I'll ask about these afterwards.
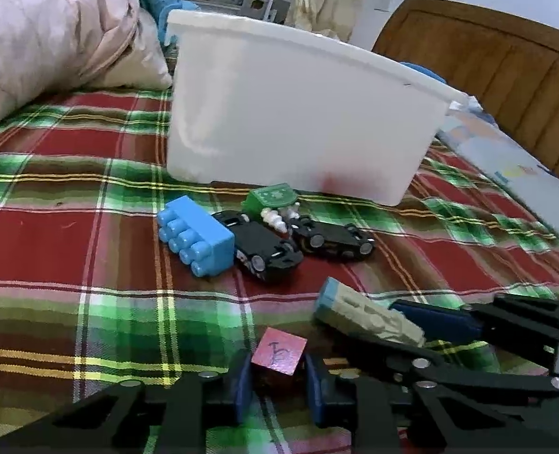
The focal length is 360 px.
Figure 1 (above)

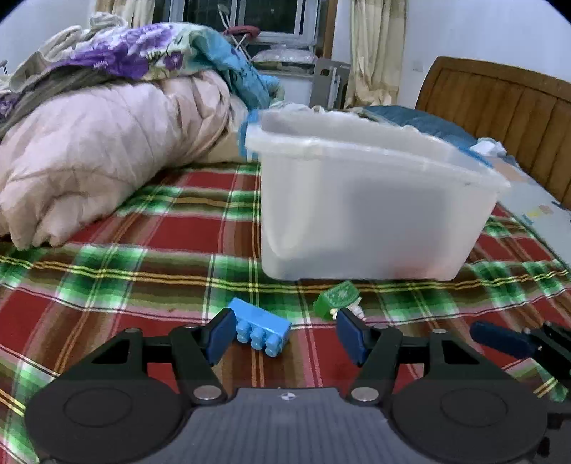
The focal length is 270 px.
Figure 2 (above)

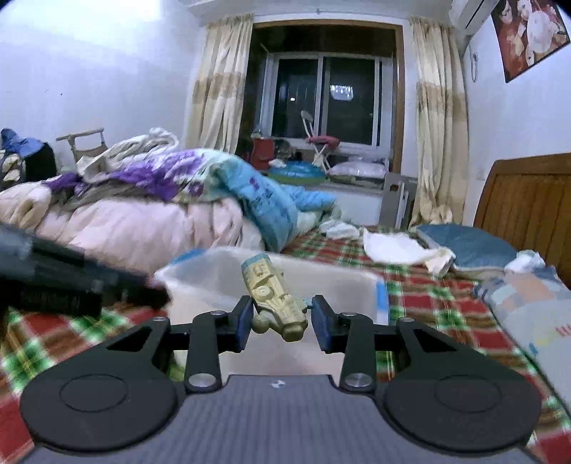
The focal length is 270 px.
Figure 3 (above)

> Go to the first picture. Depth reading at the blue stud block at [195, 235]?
186 millimetres
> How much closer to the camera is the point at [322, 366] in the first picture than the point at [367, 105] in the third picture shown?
2341 millimetres
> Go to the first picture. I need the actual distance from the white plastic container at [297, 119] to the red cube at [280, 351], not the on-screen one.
193 millimetres
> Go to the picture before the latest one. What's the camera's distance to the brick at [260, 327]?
182 millimetres
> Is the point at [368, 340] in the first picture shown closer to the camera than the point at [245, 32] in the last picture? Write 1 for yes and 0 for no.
1
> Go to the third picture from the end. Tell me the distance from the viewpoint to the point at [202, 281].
187 millimetres
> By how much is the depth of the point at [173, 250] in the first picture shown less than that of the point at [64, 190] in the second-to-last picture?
49 millimetres
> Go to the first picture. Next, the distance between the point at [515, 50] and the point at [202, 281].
1309 millimetres
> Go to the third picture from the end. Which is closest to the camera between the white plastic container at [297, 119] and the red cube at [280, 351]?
the red cube
